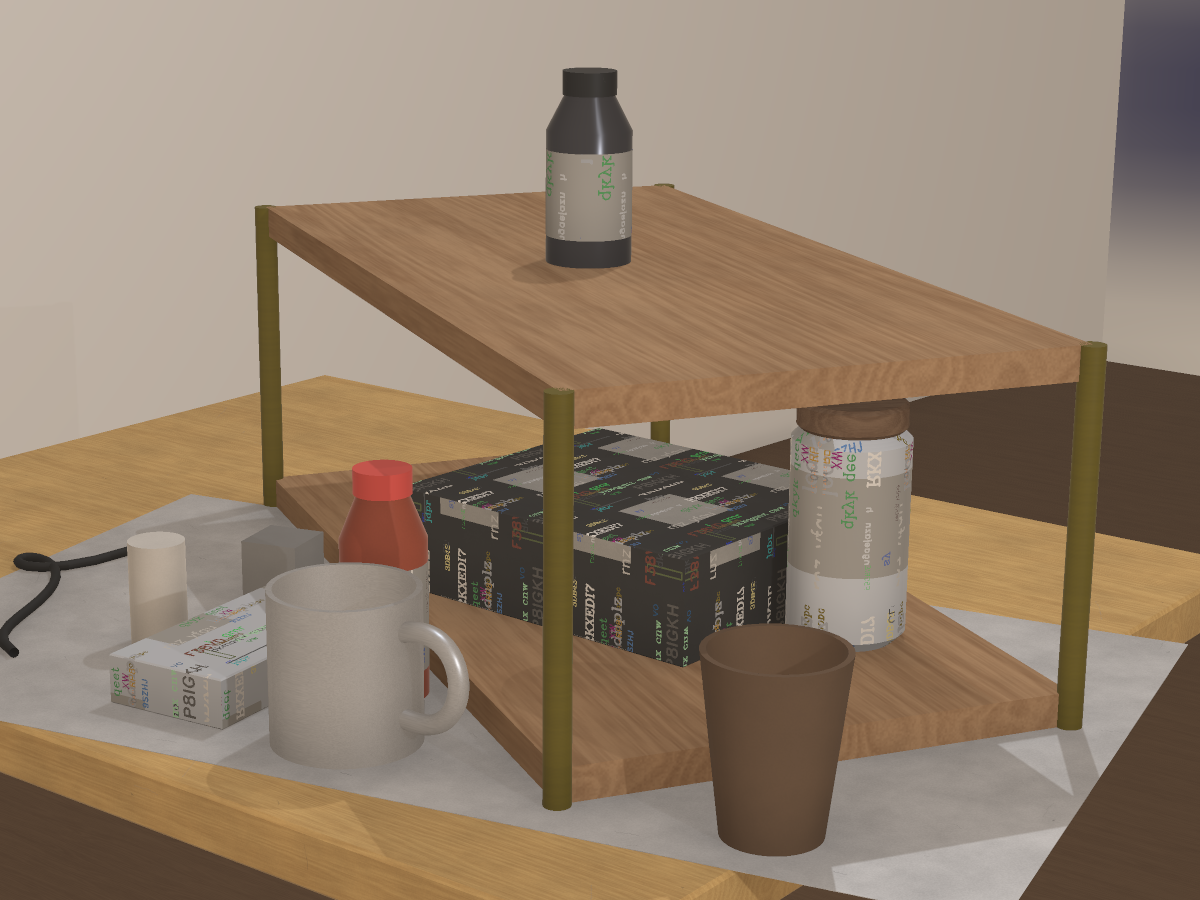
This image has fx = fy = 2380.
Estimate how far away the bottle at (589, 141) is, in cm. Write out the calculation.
True size ≈ 10.8 cm
Edges: (589, 67), (589, 268)
Size in the image = 268 − 67 = 201 px
Depth = focal length × true size ÷ size in the image = 2380 × 10.8 ÷ 201 = 127.9 cm
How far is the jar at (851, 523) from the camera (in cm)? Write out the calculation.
True size ≈ 6.2 cm
Edges: (788, 522), (909, 525)
Size in the image = √((909 − 788)² + (525 − 522)²) = 121 px
Depth = focal length × true size ÷ size in the image = 2380 × 6.2 ÷ 121 = 122.0 cm
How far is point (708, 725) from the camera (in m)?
1.033
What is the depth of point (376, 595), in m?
1.169
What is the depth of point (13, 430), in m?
3.679
